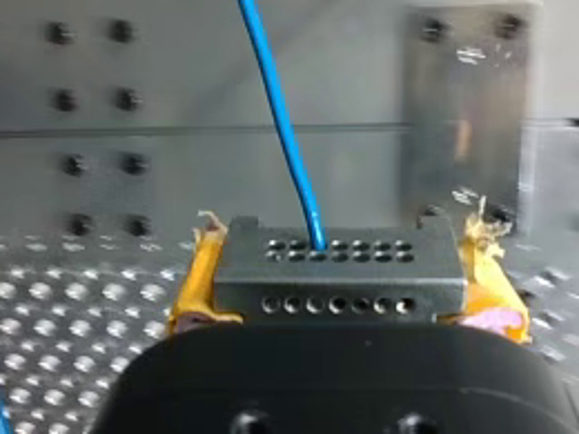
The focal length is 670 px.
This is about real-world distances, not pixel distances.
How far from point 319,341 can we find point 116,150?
0.260 meters

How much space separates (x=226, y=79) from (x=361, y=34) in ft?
0.212

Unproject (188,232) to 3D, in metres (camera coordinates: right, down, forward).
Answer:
(-0.049, 0.008, 0.327)

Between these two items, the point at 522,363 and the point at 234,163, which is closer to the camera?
the point at 522,363

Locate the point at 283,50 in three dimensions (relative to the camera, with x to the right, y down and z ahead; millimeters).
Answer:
(-2, -74, 296)

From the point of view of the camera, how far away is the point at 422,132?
0.943 feet

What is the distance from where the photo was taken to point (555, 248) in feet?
0.949

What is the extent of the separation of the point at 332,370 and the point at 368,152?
0.225 m

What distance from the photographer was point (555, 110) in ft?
0.904

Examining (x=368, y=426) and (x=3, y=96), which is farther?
(x=3, y=96)

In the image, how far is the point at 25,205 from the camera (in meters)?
0.343

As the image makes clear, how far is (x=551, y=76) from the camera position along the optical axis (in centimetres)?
27.3

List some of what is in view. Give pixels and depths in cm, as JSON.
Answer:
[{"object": "connector", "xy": [339, 277], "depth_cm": 11.1}]

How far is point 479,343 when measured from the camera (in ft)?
0.273

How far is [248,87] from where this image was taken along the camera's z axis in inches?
11.94

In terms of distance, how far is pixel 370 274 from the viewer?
112 mm

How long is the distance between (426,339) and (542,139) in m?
0.221

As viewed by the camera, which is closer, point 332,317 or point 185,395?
point 185,395
